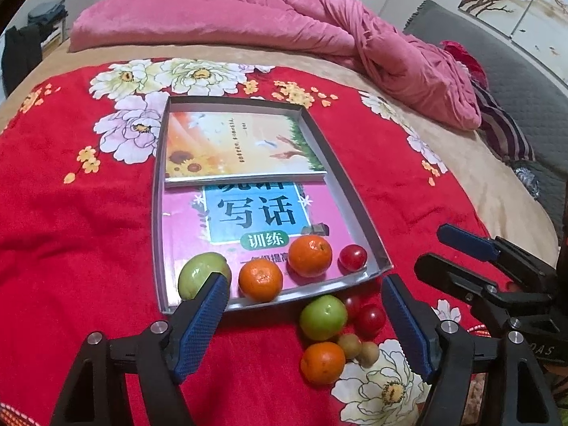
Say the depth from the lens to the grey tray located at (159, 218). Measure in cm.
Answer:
21.0 centimeters
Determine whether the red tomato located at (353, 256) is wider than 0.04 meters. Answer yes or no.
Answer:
No
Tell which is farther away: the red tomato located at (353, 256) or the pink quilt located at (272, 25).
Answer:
The pink quilt
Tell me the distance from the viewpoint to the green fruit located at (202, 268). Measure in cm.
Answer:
17.3 centimeters
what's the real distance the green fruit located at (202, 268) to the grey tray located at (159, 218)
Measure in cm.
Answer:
8.3 centimeters
